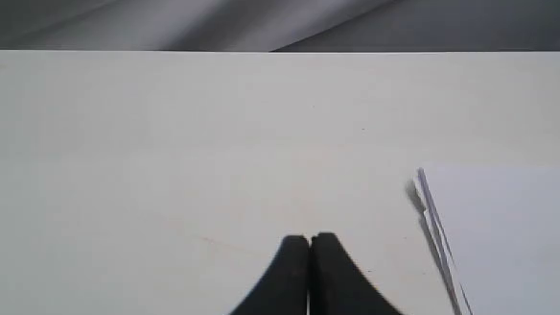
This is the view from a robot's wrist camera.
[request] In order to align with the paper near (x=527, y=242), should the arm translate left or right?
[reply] right
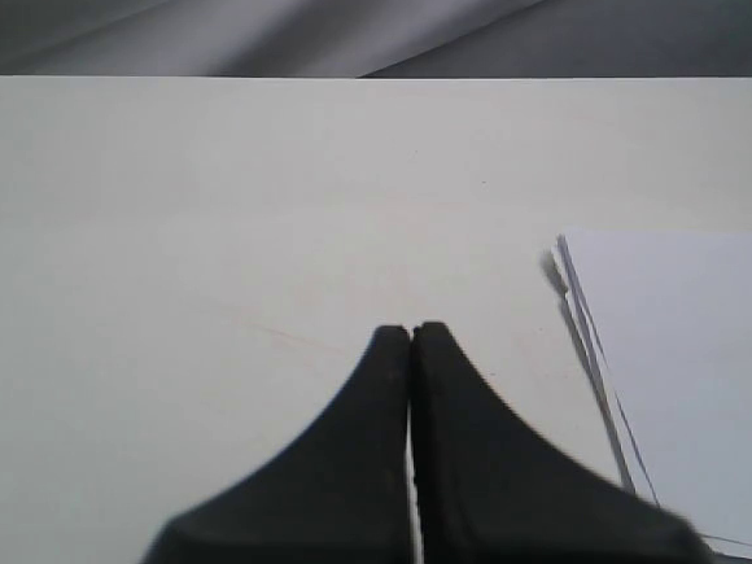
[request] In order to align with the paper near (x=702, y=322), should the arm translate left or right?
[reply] right
